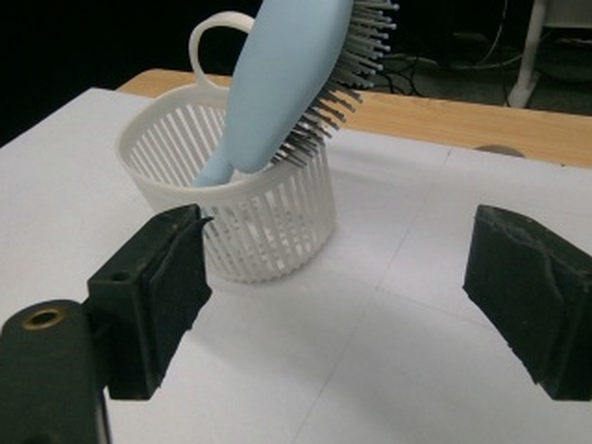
Find the depth of the spot at pixel x=37, y=213. Say it as you would aloud.
Thirty-nine centimetres.

Which lies at the greater depth: the spot at pixel x=541, y=413 or the spot at pixel x=128, y=406?
The spot at pixel x=128, y=406.

what is distance of the spot at pixel x=507, y=19 to the camera
Say it as you would aloud.
One hundred forty-eight centimetres.

I need to know if the spot at pixel x=232, y=361 is closer than 20 centimetres to the camera. True or false?
False.

Is the spot at pixel x=324, y=80 further away from the camera than the spot at pixel x=95, y=296? True or false?
True.

